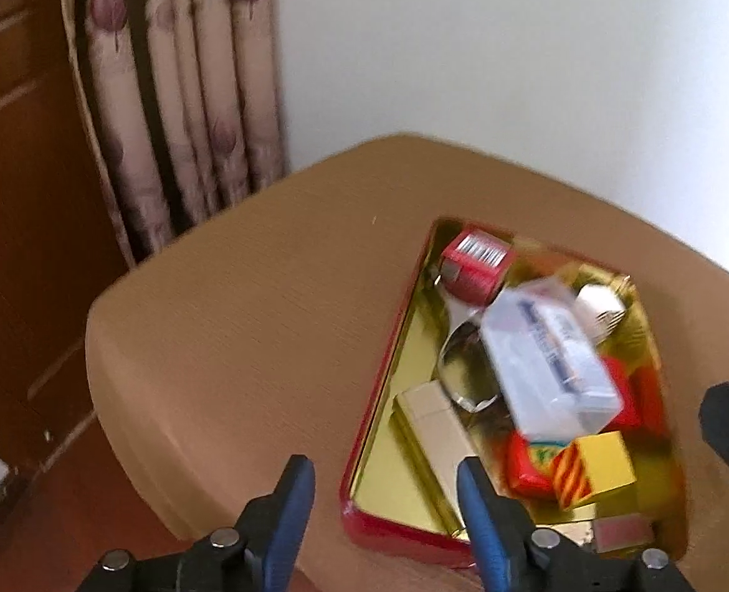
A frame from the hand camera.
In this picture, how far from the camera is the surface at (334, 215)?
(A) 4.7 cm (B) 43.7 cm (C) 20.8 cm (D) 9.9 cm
(B) 43.7 cm

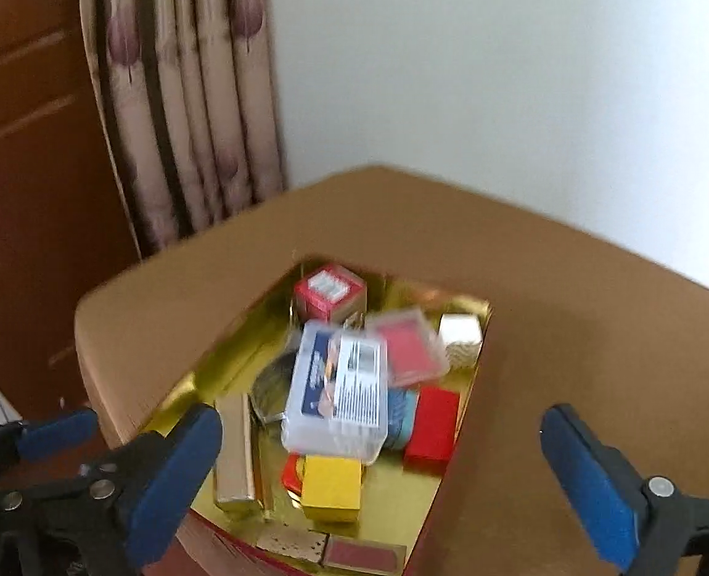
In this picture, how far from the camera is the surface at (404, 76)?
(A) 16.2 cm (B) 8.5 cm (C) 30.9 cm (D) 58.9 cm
(D) 58.9 cm

